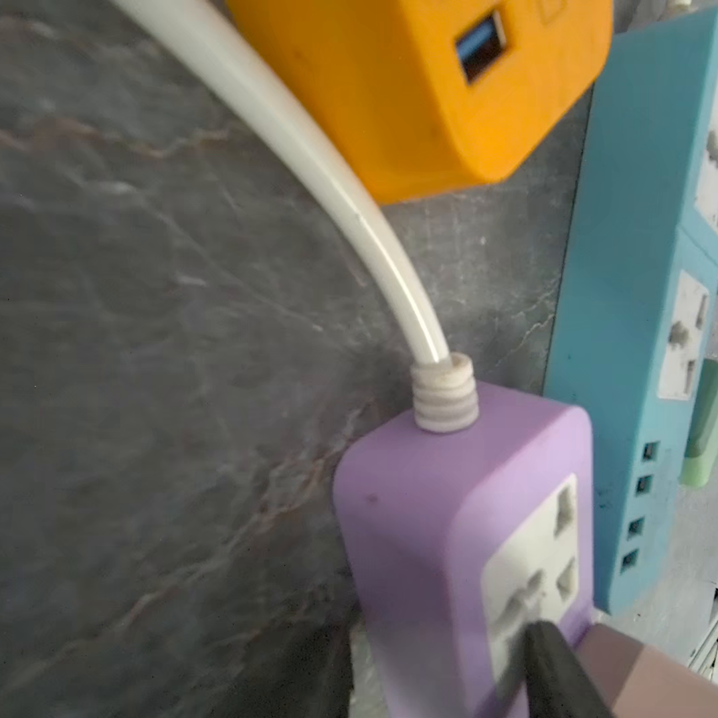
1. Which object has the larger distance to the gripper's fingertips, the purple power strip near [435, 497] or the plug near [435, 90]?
plug
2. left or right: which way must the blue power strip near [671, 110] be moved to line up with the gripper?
left
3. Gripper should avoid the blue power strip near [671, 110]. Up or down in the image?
down
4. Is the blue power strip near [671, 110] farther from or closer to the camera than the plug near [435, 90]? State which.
farther
